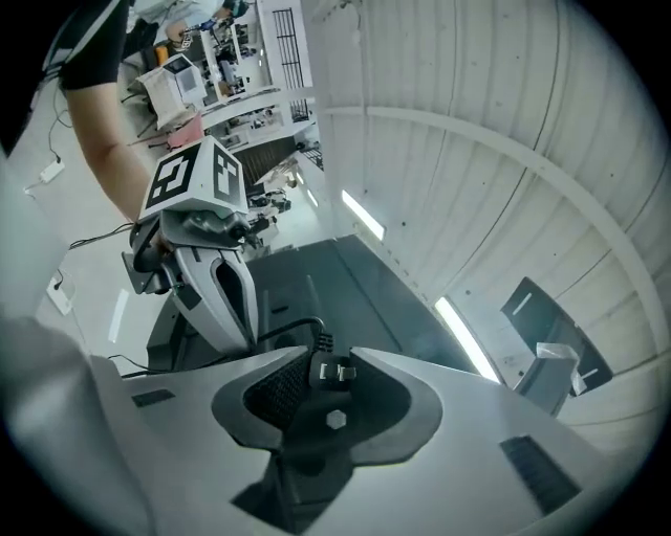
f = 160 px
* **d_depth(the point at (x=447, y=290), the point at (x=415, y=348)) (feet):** 4.7
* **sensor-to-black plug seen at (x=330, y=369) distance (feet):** 0.3
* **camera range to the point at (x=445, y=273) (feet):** 5.4
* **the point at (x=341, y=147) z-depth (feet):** 8.9
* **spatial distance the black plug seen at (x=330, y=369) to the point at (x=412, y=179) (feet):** 6.8
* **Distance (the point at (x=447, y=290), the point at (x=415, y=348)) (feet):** 6.2
